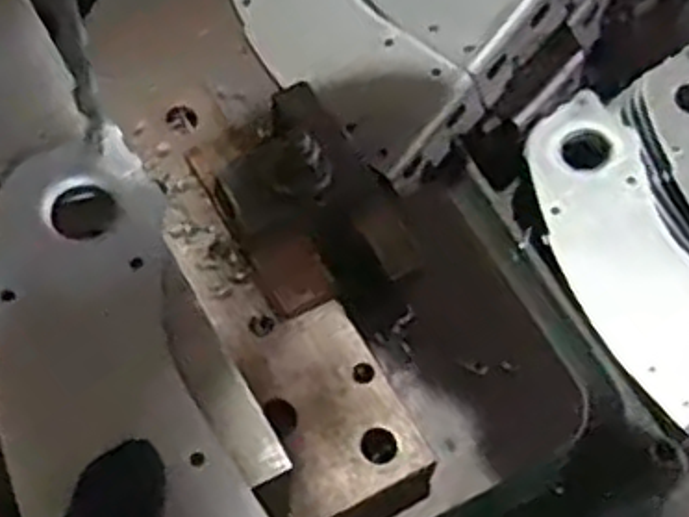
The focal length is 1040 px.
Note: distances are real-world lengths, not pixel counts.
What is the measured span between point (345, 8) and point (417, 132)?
79mm

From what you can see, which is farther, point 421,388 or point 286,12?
point 286,12

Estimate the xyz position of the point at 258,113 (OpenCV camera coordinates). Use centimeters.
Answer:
(-4.2, -6.9, 51.1)

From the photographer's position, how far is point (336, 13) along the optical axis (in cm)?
53.3

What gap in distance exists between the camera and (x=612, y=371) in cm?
49.3

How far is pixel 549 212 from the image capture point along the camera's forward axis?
0.534 m

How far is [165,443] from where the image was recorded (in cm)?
30.3

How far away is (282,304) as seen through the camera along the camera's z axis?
1.445 feet

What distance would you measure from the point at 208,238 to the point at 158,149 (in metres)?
0.051

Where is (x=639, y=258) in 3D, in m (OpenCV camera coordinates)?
(0.144, 0.001, 0.519)

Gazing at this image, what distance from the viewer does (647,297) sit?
0.510 metres

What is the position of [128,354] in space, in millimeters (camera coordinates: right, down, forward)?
(-67, 30, 319)

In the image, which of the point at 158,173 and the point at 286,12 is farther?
the point at 286,12

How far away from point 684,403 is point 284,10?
274 millimetres

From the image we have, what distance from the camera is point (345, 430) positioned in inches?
16.43

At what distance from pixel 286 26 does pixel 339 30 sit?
2.9 cm

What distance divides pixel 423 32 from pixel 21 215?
243mm

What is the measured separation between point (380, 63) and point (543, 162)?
0.106 m

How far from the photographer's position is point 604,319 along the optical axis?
1.663 feet

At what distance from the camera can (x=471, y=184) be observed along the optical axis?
0.537 meters
